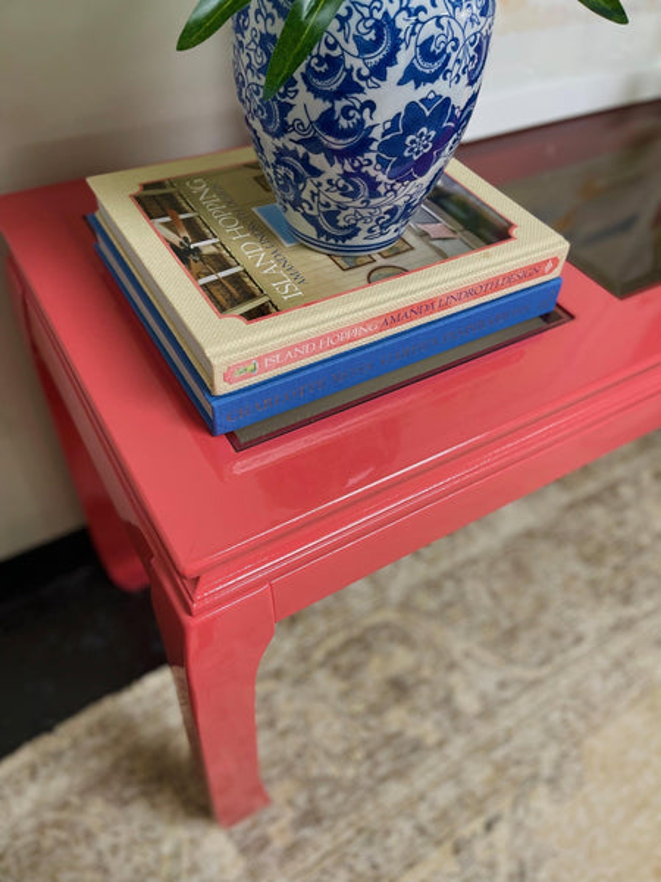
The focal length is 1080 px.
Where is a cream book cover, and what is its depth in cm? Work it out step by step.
Position in the image: (295, 285)
Edges: (124, 255), (560, 268)
Size in the image = sqrt((560 - 124)^2 + (268 - 255)^2) = 436 px
Real size ≈ 33.9 cm
Distance = focal length * real size / size in the image = 1080 * 33.9 / 436 = 84.0 cm
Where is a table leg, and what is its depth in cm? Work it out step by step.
Position in the image: (219, 690)
Edges: (154, 569), (237, 819)
Size in the image = sqrt((237 - 154)^2 + (819 - 569)^2) = 263 px
Real size ≈ 20.5 cm
Distance = focal length * real size / size in the image = 1080 * 20.5 / 263 = 84.2 cm
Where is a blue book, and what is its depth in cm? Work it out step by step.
Position in the image: (332, 366)
Edges: (165, 357), (553, 309)
Size in the image = sqrt((553 - 165)^2 + (357 - 309)^2) = 391 px
Real size ≈ 30.2 cm
Distance = focal length * real size / size in the image = 1080 * 30.2 / 391 = 83.4 cm
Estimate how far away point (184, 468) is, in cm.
78.2
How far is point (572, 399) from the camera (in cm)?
84.8
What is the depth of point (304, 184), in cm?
80.2
